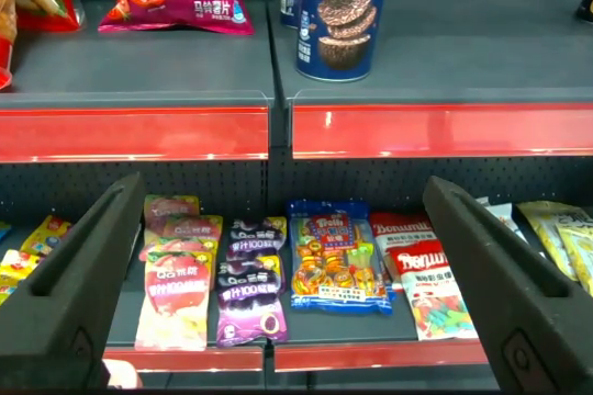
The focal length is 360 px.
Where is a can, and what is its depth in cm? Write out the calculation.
Pixel: (337, 37)
Endpoints: (297, 36), (374, 42)
Span in pixels = sqrt((374 - 297)^2 + (42 - 36)^2) = 77 px
True span: about 6.1 cm
Depth = focal length * true span / span in pixels = 360 * 6.1 / 77 = 28.5 cm
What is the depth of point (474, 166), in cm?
70.1
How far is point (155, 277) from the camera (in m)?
0.601
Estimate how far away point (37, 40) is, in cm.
37.6
